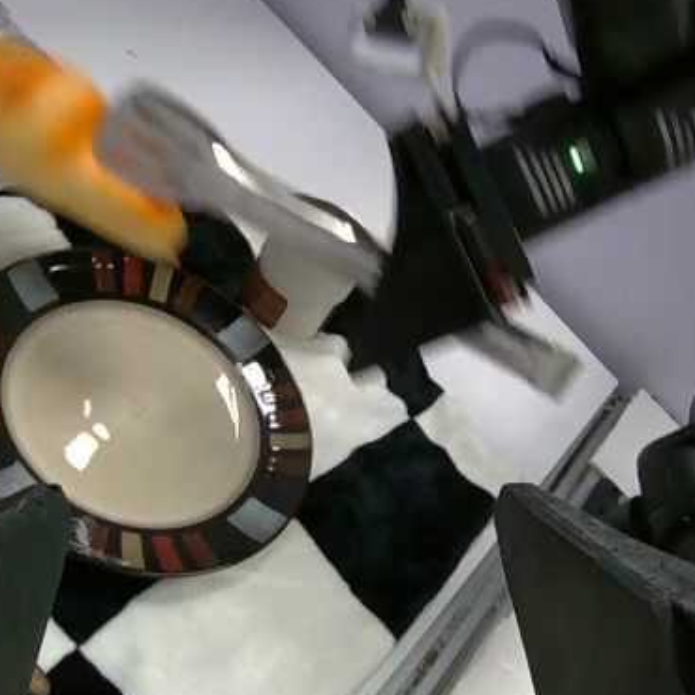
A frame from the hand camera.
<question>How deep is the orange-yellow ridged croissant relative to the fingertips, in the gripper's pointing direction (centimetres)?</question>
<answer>25.5</answer>
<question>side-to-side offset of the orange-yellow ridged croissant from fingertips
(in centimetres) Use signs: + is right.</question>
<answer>-12.8</answer>
